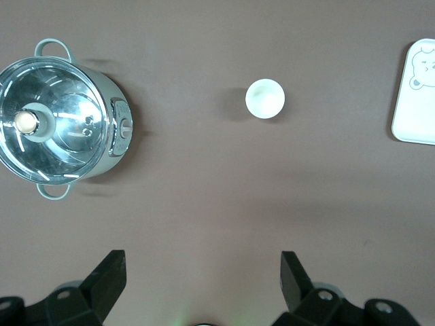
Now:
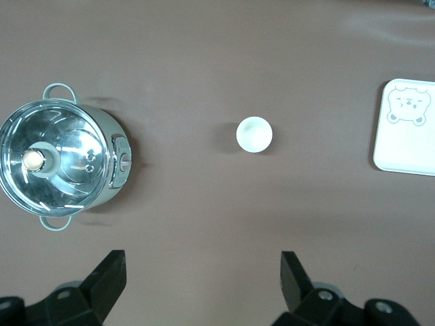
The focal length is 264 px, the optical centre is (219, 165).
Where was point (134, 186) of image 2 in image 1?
[135, 155]
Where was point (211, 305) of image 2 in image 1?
[216, 278]
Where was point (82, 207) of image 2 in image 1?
[80, 176]
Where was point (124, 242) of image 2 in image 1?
[125, 215]
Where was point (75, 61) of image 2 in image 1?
[70, 18]
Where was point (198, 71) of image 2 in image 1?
[204, 30]
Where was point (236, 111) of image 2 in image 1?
[245, 75]
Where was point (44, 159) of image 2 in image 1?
[38, 122]
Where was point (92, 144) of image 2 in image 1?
[91, 110]
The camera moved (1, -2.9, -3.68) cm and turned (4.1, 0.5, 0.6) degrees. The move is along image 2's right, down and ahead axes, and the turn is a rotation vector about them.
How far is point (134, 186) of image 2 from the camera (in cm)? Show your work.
Same point in image 1: (135, 155)
Lens distortion: small
Corrected for the turn = (135, 155) rotated by (-4.1, -0.5, -0.6) degrees = (132, 175)
Shift in y = 175 − 186 = -11 px
Pixels from centre = 175 − 165 = 10 px
Depth = (focal length × move down − pixels from centre × move ahead) / shift = (264 × (-2.9) − 10 × (-3.68)) / (-11) = (-765.6 − (-36.8)) / (-11) = -728.8 / (-11) = 66.3 cm
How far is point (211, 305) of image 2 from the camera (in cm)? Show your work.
Same point in image 1: (216, 278)
Lens distortion: small
Corrected for the turn = (216, 278) rotated by (-4.1, -0.5, -0.6) degrees = (215, 301)
Shift in x = 215 − 211 = 4 px, too small to triangulate
Depth ≈ 68.3 cm
